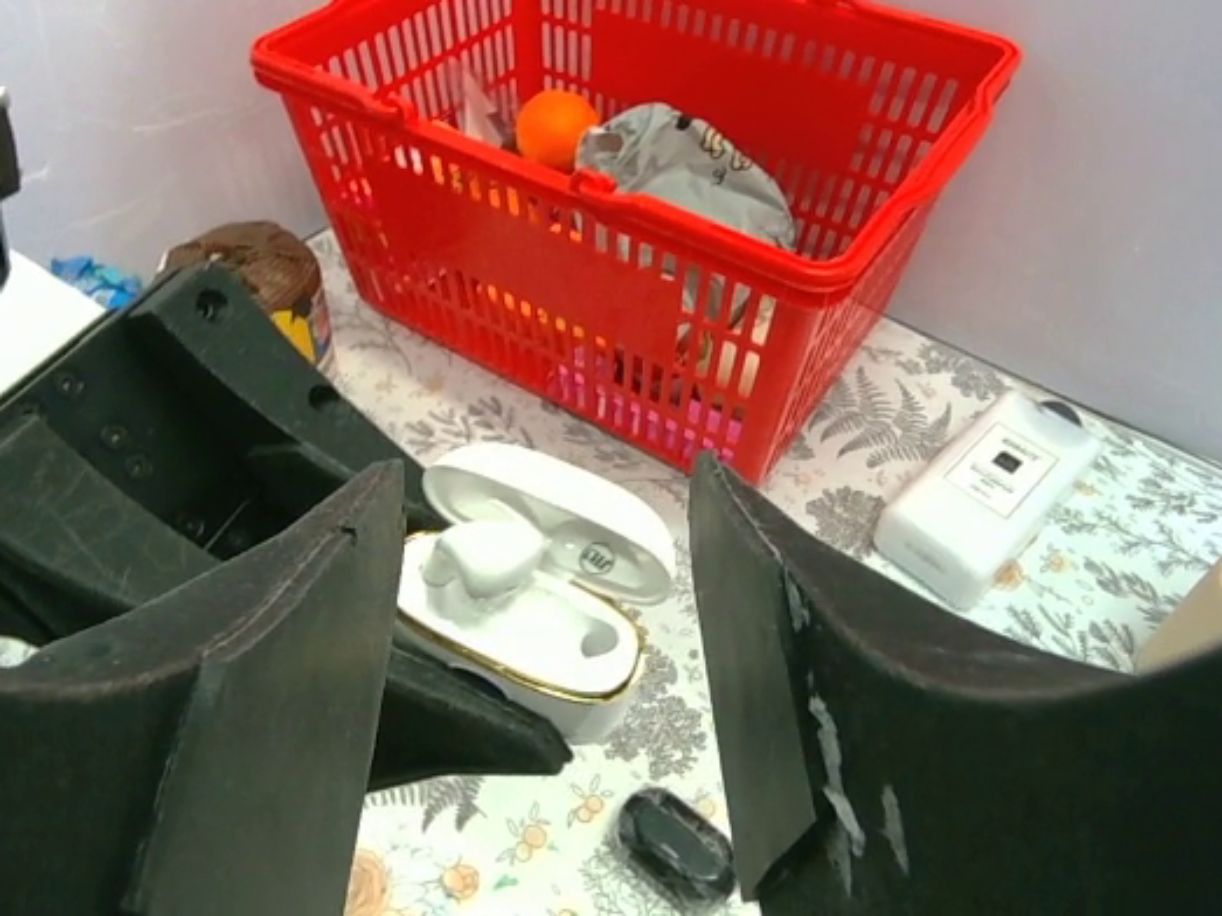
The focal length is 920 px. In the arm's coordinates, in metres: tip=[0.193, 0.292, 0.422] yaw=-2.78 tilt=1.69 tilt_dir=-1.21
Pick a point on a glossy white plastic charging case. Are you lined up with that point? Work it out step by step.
Glossy white plastic charging case: at (557, 646)
Where the gripper would land, going straight down: (553, 605)
Error right in the picture ≈ 0.001 m
Error up in the picture ≈ -0.007 m
Picture right, in the arm's axes = (cos(yaw), sin(yaw)) = (cos(-2.78), sin(-2.78)) = (-0.935, -0.354)
Picture up, in the arm's axes = (-sin(yaw), cos(yaw)) = (0.354, -0.935)
Move = error right · picture right + error up · picture up = 0.001 · (-0.935, -0.354) + (-0.007) · (0.354, -0.935) = (-0.003, 0.006) m
New position = tip + move = (0.193, 0.292) + (-0.003, 0.006) = (0.190, 0.298) m
Distance to move = √((-0.003)² + 0.006²) = 0.007 m
Lined up (within 0.02 m)? 0.007 < 0.02, so yes
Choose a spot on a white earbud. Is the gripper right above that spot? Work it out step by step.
White earbud: at (494, 559)
Where the gripper would land, going straight down: (553, 605)
Error right in the picture ≈ -0.010 m
Error up in the picture ≈ 0.005 m
Picture right, in the arm's axes = (cos(yaw), sin(yaw)) = (cos(-2.78), sin(-2.78)) = (-0.935, -0.354)
Picture up, in the arm's axes = (-sin(yaw), cos(yaw)) = (0.354, -0.935)
Move = error right · picture right + error up · picture up = -0.010 · (-0.935, -0.354) + 0.005 · (0.354, -0.935) = (0.011, -0.001) m
New position = tip + move = (0.193, 0.292) + (0.011, -0.001) = (0.204, 0.291) m
Distance to move = √(0.011² + (-0.001)²) = 0.011 m
Lined up (within 0.02 m)? 0.011 < 0.02, so yes
